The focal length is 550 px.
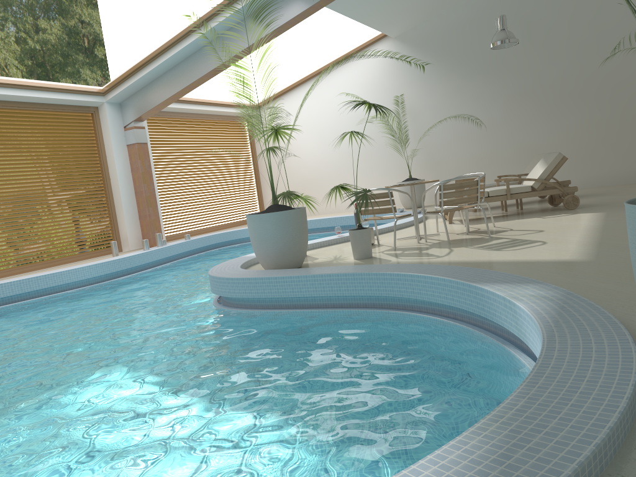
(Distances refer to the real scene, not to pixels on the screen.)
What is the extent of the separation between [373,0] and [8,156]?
742 centimetres

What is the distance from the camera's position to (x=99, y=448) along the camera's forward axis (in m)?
2.70

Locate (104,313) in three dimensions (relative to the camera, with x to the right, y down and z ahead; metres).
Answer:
(-2.44, 0.85, 6.28)

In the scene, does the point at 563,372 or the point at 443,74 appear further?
the point at 443,74

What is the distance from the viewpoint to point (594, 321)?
2.56 m

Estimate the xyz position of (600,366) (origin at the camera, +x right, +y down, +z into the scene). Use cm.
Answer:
(104, 47, 203)

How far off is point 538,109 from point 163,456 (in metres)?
11.8

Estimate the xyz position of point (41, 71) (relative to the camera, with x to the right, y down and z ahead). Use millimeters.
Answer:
(-9917, -5999, 19740)

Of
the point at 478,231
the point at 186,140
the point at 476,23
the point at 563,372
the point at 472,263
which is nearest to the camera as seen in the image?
the point at 563,372

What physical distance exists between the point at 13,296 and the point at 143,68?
4.89 m

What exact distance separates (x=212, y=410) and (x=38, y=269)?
818 cm

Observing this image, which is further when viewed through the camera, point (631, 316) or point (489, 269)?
point (489, 269)

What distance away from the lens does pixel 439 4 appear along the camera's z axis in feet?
40.4

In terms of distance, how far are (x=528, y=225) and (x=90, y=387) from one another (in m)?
5.49

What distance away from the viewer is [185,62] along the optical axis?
34.3 ft

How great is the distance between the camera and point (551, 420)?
167 cm

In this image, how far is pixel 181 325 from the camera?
5.13 metres

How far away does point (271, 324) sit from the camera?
185 inches

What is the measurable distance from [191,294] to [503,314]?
4.38 meters

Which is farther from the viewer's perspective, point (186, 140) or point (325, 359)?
point (186, 140)

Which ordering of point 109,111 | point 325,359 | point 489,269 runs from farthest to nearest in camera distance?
point 109,111
point 489,269
point 325,359

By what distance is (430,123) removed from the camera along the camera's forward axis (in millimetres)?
13380

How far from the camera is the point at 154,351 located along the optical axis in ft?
14.3
